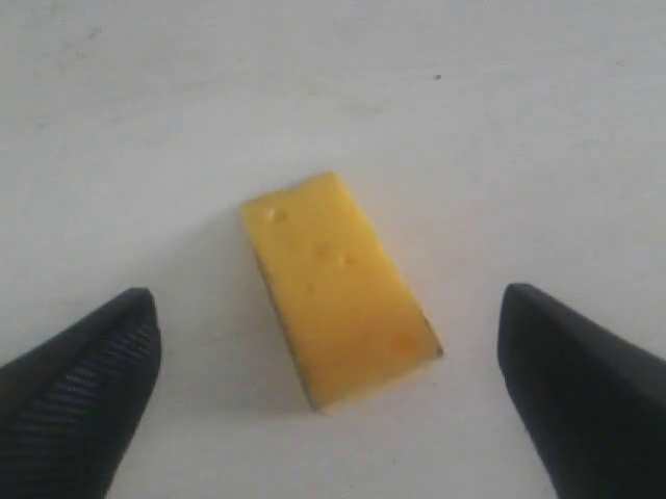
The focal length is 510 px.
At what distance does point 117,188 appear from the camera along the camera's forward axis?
0.550 feet

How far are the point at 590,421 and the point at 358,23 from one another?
5.70 inches

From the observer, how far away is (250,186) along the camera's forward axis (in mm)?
170

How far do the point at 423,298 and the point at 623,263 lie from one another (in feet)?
0.223

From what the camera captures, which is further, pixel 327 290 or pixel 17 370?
pixel 327 290

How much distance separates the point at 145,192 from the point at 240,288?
4.4 centimetres

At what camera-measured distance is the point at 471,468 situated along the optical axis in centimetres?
16.1

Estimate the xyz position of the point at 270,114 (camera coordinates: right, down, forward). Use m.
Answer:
(-0.021, -0.038, 0.173)

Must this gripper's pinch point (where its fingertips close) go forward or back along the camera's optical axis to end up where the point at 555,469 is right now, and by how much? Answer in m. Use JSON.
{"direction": "back", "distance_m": 0.030}

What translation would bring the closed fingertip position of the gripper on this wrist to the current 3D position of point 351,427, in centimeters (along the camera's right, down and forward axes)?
(0.5, 3.1, 4.2)

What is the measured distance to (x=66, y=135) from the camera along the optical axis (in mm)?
169

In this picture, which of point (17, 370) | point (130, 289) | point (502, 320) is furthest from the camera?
point (130, 289)

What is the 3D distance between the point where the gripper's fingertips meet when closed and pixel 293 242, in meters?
0.034

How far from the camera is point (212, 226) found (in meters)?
0.168

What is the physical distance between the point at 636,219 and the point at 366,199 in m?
0.090

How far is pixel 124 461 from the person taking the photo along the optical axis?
9.4 centimetres

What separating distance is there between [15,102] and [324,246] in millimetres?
118

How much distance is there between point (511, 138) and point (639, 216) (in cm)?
5.0

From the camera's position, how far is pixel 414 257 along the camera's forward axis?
169mm

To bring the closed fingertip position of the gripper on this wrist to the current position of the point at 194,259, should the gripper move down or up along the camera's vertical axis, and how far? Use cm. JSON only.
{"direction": "up", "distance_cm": 2.1}

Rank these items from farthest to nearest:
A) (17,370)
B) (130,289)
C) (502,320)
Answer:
1. (130,289)
2. (502,320)
3. (17,370)

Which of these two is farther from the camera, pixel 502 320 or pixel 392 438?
pixel 392 438

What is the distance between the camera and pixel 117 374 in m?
0.091

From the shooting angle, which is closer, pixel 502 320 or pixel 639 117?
pixel 502 320

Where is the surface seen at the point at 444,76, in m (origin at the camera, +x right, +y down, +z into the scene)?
(0.039, -0.052, 0.177)

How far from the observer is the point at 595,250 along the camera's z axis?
0.563 feet

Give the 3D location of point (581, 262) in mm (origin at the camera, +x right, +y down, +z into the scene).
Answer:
(83, 12, 171)
